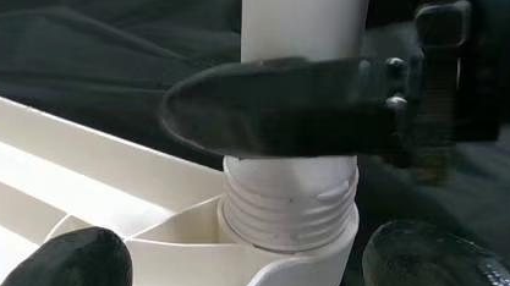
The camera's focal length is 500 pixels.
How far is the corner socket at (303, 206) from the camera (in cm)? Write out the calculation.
Physical size ≈ 5.1 cm
Opposite edges: (218, 206), (355, 206)
Apparent size = 355 − 218 = 137 px
Distance from the camera = focal length × physical size / apparent size = 500 × 5.1 / 137 = 18.6 cm
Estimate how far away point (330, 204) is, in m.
0.175
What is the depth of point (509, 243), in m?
0.217
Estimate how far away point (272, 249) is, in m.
0.182
